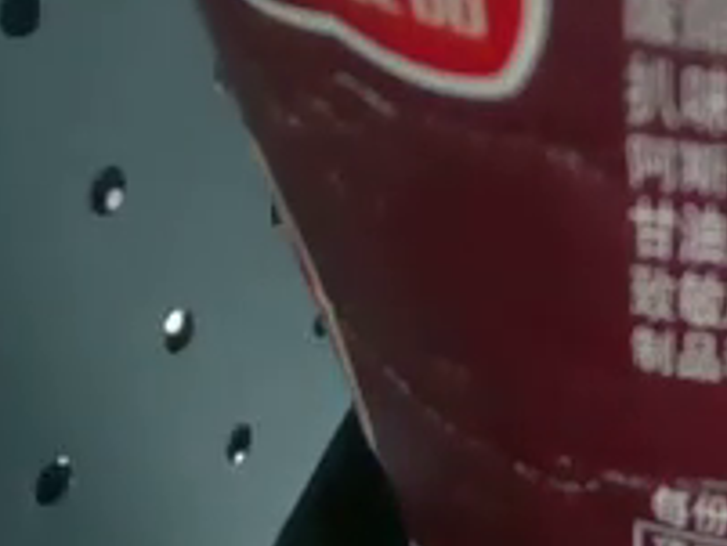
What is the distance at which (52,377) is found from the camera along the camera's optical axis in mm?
144

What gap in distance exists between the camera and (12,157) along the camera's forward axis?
132 mm

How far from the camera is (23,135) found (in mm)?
133

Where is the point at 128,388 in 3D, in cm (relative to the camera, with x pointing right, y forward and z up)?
(-2.8, 15.6, -1.4)

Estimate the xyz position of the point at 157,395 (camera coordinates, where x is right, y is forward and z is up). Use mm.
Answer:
(-25, 161, -16)

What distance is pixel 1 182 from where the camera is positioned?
0.132 m

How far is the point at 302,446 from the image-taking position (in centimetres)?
19.4

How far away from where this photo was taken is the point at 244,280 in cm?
17.2

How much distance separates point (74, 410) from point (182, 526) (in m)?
0.031

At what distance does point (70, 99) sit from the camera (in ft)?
0.450

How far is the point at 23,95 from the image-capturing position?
5.16 inches

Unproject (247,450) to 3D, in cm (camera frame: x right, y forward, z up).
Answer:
(-1.6, 18.2, -2.6)

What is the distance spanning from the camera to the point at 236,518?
183 mm
